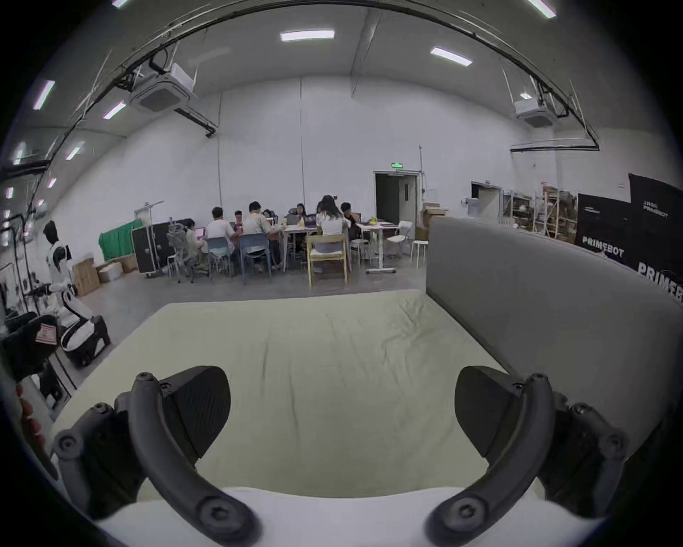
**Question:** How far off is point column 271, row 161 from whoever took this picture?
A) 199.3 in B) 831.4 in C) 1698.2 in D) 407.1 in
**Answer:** A

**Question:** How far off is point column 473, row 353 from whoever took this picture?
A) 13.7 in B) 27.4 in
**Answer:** B

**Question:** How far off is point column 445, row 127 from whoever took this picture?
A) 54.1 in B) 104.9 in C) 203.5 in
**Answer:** C

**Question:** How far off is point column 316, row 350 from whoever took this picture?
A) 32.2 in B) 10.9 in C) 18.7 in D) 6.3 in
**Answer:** A

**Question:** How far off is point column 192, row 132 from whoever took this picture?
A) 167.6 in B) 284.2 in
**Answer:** A

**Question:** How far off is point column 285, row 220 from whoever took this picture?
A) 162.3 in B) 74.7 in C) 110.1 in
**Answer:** A

